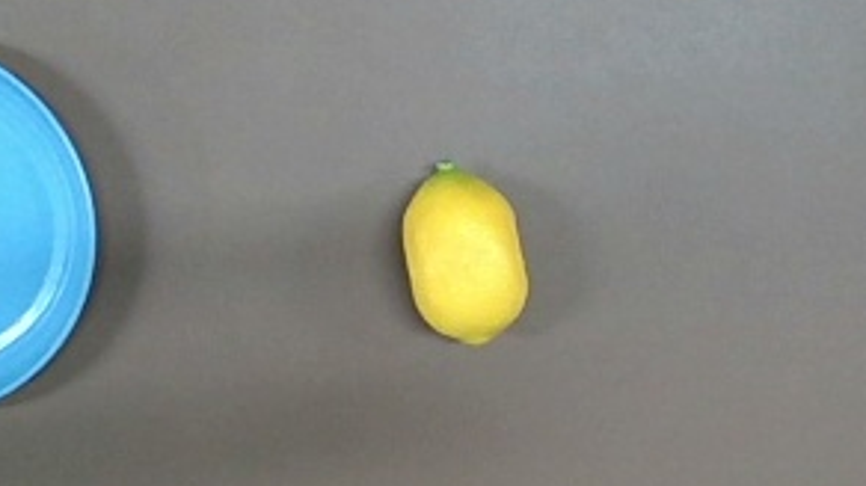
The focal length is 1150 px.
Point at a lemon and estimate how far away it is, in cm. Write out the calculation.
Position in the image: (464, 256)
Opposite edges: (445, 161), (481, 341)
Size in the image = √((481 − 445)² + (341 − 161)²) = 184 px
True size ≈ 9.2 cm
Distance from the camera = focal length × true size / size in the image = 1150 × 9.2 / 184 = 57.5 cm
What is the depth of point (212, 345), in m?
0.614
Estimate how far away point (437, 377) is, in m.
0.619
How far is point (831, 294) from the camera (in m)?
0.619
